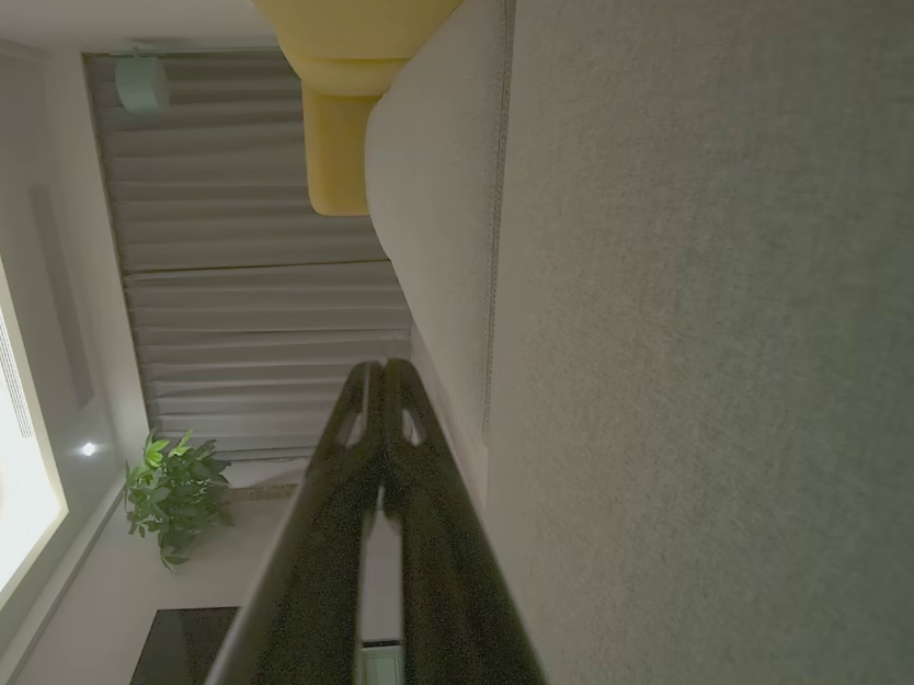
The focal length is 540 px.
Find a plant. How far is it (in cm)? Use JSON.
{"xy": [174, 483], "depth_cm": 340.7}
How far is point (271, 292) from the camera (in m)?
3.899
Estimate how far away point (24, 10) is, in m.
2.159
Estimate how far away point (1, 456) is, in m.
2.781
